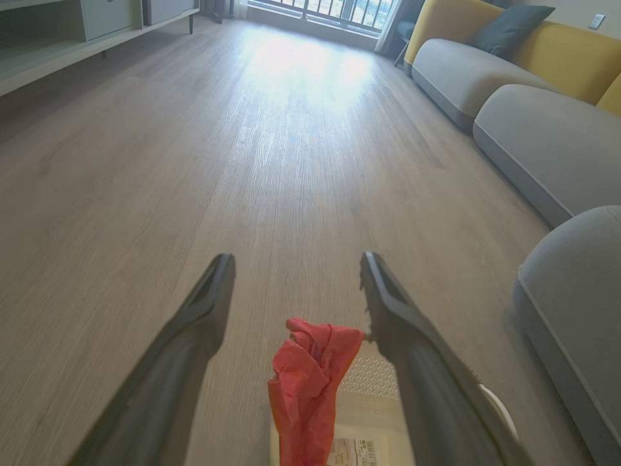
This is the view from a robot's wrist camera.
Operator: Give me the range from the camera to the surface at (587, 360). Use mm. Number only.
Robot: 538
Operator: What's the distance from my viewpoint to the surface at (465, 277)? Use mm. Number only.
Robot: 861
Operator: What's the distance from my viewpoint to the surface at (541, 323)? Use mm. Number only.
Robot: 643
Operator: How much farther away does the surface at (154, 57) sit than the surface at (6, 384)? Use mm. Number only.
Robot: 1205
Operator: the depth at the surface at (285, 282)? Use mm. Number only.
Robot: 716
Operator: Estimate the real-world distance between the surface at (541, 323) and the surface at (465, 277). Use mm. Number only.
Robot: 233
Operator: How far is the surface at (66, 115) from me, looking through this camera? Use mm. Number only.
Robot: 1040
